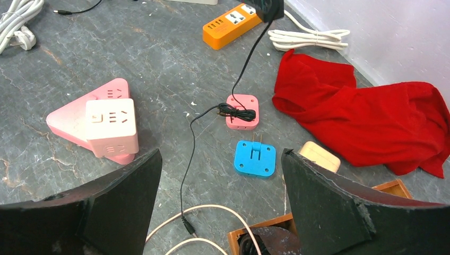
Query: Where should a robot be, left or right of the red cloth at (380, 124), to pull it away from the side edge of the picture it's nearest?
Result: left
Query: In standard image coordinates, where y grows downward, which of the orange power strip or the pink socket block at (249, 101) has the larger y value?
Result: the pink socket block
